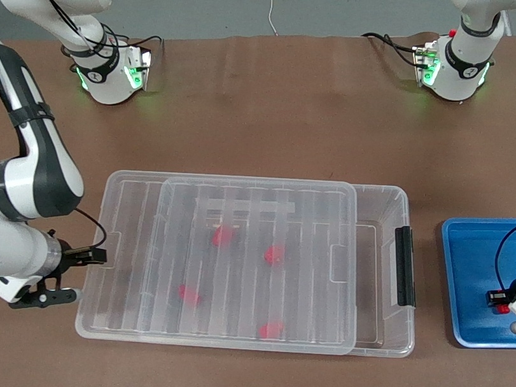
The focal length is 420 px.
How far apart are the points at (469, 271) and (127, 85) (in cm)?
112.3
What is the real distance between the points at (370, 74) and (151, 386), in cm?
110.4
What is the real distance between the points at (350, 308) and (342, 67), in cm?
81.4
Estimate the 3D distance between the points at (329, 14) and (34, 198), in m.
2.334
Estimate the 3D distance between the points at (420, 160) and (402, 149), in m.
0.062
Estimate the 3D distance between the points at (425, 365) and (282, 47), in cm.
103.7
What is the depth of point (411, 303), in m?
0.887
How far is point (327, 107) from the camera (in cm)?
128.4
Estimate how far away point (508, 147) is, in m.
1.226
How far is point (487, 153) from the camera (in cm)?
121.8
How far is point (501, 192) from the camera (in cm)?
117.4
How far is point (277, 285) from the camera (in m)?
0.904
